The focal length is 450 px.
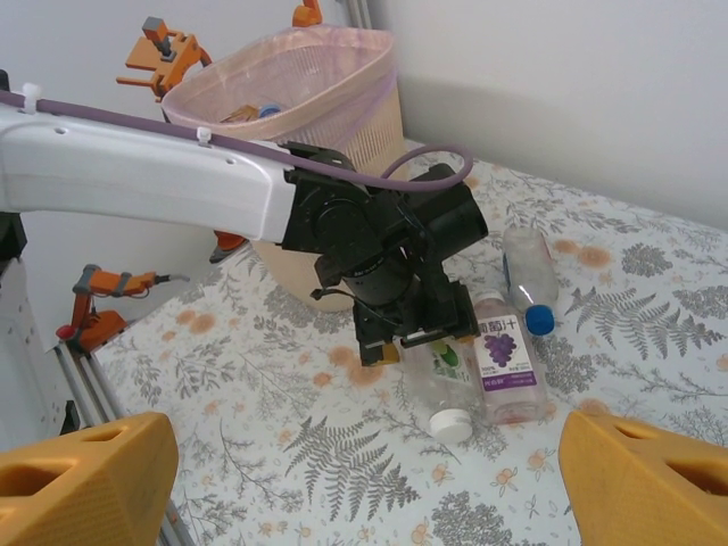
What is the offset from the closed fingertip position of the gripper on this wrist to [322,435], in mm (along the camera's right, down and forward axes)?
(-49, 150, 411)

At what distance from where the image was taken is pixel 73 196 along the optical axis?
0.26 m

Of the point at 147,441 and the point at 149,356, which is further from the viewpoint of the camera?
the point at 149,356

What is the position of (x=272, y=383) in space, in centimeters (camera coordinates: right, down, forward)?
(-11.8, 14.3, 57.1)

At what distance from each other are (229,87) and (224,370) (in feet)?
1.26

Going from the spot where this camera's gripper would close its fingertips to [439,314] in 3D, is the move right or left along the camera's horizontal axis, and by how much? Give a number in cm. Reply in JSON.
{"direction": "right", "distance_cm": 6.8}

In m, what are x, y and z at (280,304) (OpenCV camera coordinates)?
(-0.128, 0.048, 0.675)

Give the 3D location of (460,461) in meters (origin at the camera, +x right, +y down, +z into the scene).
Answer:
(0.095, 0.190, 0.449)

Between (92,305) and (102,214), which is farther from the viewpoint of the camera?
(92,305)

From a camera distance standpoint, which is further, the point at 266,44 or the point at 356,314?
the point at 266,44

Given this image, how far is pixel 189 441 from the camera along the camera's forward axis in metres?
0.54

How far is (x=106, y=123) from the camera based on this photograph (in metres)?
0.27

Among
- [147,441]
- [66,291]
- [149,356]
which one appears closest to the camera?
[147,441]

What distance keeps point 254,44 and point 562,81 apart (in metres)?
0.46

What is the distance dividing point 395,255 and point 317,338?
11.15 inches

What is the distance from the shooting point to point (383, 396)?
20.54 inches

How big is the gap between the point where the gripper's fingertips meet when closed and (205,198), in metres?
0.24

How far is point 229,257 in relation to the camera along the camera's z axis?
2.594ft

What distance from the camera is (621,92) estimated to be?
0.62 m

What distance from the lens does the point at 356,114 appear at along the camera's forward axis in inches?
18.46

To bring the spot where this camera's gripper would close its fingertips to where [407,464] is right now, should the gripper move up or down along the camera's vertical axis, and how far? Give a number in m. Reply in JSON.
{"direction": "down", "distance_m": 0.164}

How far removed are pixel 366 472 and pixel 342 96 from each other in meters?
0.38

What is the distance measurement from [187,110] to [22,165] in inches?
13.19

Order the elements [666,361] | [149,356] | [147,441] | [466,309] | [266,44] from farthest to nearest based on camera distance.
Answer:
1. [149,356]
2. [266,44]
3. [666,361]
4. [466,309]
5. [147,441]

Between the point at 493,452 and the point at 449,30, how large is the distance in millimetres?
686

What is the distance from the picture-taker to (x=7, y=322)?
321 millimetres

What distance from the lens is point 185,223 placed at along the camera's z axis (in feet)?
0.97
